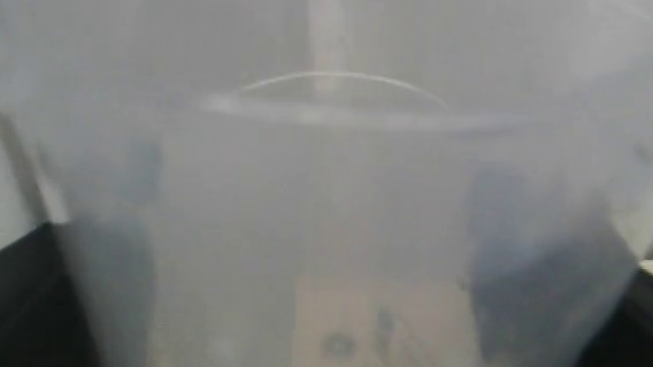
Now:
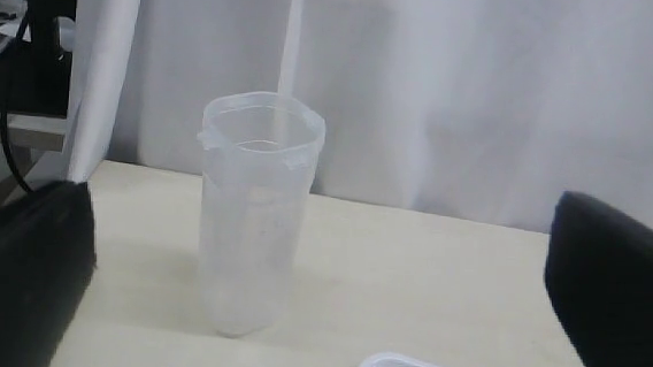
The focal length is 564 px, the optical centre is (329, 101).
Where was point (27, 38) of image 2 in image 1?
out of view
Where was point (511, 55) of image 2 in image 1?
out of view
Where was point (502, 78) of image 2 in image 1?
out of view
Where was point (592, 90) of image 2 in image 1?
out of view
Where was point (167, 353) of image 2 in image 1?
out of view
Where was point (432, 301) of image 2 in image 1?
out of view
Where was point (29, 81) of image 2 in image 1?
out of view
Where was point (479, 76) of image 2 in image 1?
out of view
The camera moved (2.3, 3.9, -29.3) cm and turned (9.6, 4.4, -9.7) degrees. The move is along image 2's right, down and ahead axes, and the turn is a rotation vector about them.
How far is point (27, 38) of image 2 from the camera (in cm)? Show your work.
Match in image 1: out of view, so can't triangulate
Estimated depth ~ 71.5 cm
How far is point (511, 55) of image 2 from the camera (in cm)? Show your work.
Match in image 1: out of view, so can't triangulate
Estimated depth ~ 51.6 cm
